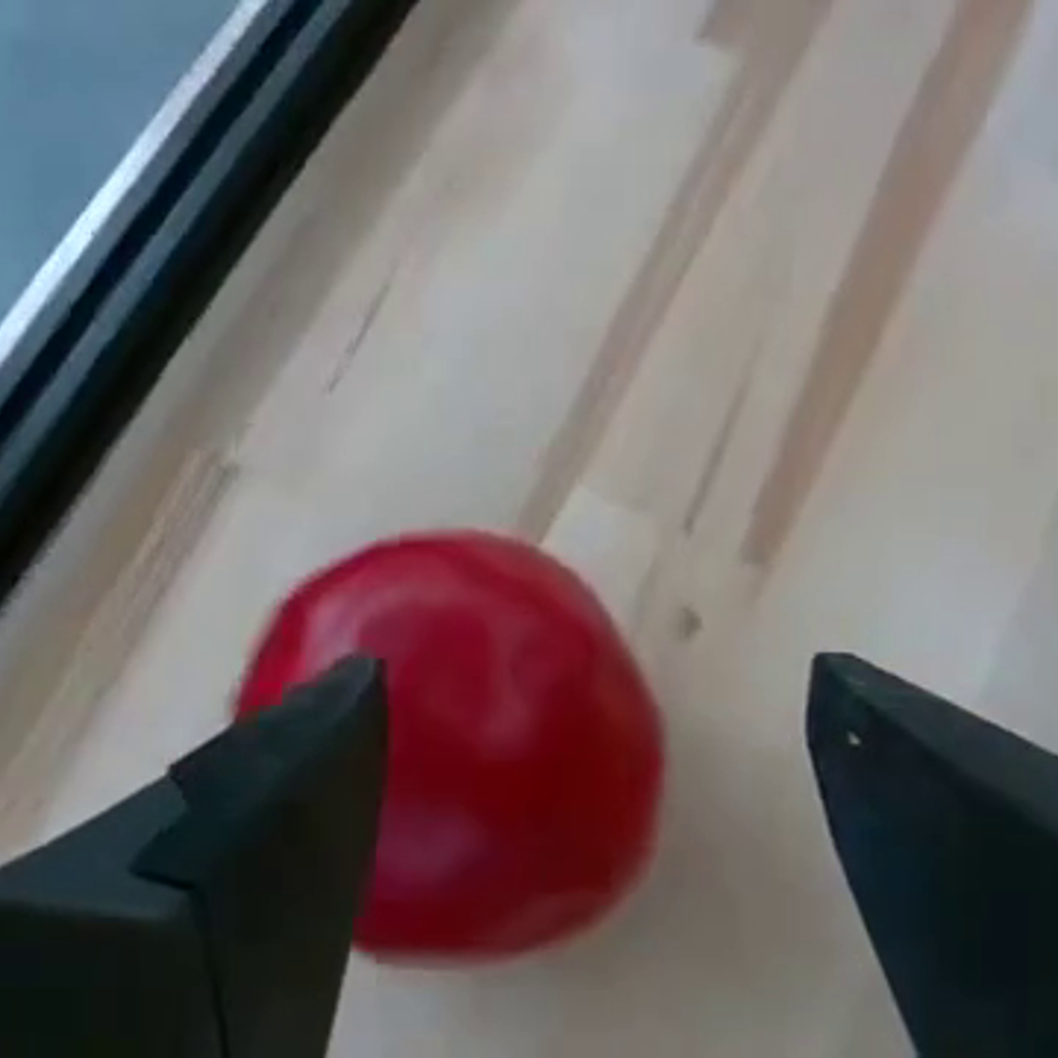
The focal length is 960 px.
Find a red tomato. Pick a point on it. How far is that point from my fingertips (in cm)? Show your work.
Where the fingertips would meet: at (611, 703), depth: about 11.0 cm
Red tomato: at (521, 706), depth: about 12.9 cm
Forward = object depth - fingertip depth = 12.9 - 11.0 = 1.9 cm
Right of the fingertips: about -1.0 cm
Down from the fingertips: about 0.4 cm
Total distance = sqrt(forward^2 + right^2 + down^2) = sqrt(1.9^2 + (-1.0)^2 + 0.4^2) = 2.2 cm
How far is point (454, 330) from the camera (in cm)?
21.3
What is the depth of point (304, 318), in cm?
21.7
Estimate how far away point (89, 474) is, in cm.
20.9
